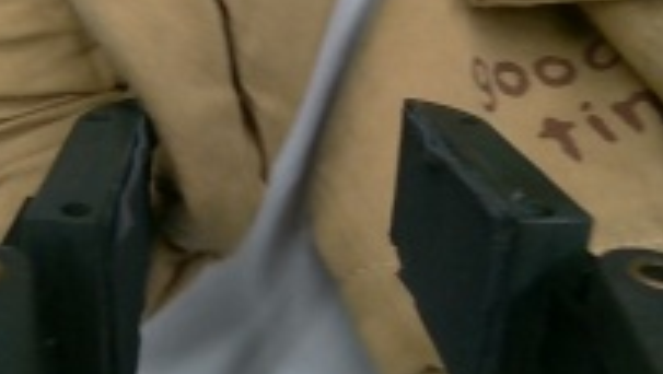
Relative to the camera, the point at (369, 188) sits at a depth of 14.1 cm.
The point at (228, 332) is at a depth of 13.4 cm.
From the lens, the point at (27, 310) is about 6.1 cm away.
